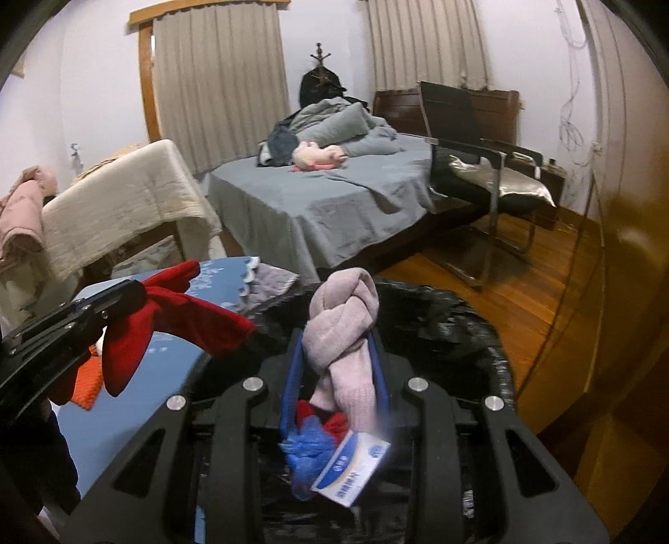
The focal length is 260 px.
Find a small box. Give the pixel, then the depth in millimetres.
x=351, y=469, 69 millimetres

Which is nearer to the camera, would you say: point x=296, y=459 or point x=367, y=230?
point x=296, y=459

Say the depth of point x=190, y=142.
2055 millimetres

